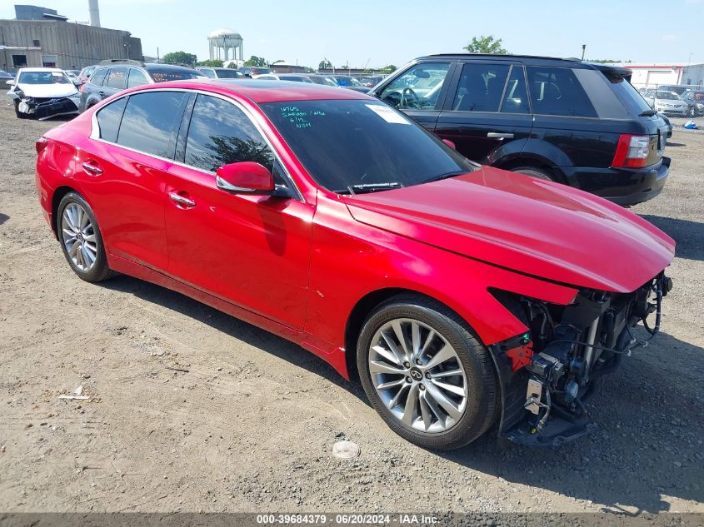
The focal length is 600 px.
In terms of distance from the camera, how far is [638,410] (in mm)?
3520

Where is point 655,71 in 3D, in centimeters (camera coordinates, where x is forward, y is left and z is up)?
(5397, -2739, 1738)

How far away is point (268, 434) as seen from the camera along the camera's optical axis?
3.21m

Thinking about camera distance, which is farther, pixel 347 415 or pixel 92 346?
pixel 92 346

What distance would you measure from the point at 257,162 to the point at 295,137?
276 millimetres

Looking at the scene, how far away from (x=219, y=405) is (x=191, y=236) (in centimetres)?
117

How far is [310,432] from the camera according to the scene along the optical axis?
10.6 feet

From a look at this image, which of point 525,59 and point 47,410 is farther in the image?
point 525,59

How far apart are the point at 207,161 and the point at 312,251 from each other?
3.69 ft

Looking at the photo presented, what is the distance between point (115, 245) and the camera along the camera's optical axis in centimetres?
466

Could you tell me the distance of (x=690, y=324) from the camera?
15.5 feet

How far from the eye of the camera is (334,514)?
2.66 m

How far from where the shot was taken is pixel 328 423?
3322 millimetres

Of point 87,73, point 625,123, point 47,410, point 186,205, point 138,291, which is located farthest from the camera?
point 87,73

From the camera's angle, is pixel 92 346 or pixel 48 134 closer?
pixel 92 346

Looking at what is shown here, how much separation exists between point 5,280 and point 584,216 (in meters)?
4.76

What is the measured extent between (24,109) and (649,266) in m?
20.2

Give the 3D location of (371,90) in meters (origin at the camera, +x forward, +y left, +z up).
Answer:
(8.07, -0.26, 2.34)

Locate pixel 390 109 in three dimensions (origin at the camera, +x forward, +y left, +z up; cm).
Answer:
(450, -29, 116)

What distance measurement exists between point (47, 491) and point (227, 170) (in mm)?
1846

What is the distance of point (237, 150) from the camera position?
12.5ft

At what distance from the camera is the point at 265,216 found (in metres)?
3.51

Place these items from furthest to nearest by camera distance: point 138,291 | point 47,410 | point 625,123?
point 625,123 > point 138,291 > point 47,410
